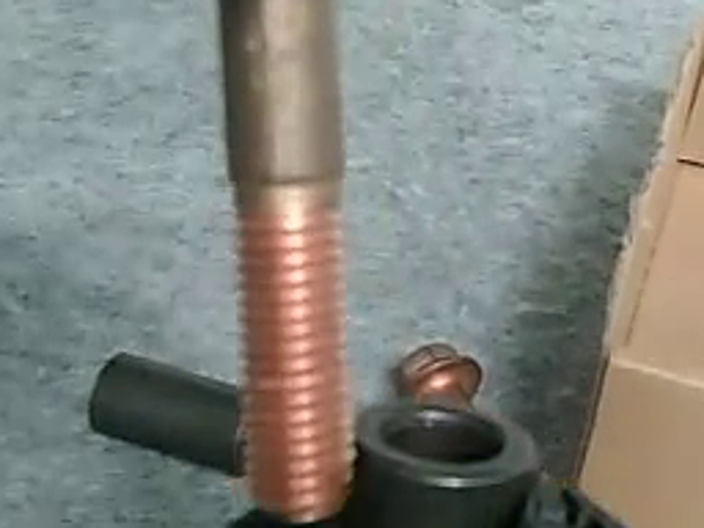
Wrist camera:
Comparing how far the spot at column 265, row 394 and the loose sleeve at pixel column 169, row 408 are from the camera, the farther is the loose sleeve at pixel column 169, row 408.
The direct distance between the spot at column 204, row 20 and the spot at column 39, row 64 works out to 5.6 cm.
The depth of the spot at column 111, row 72 is 38.4 cm.
Relative to the spot at column 433, row 169, the spot at column 204, row 20 is further back by 5.9 cm.
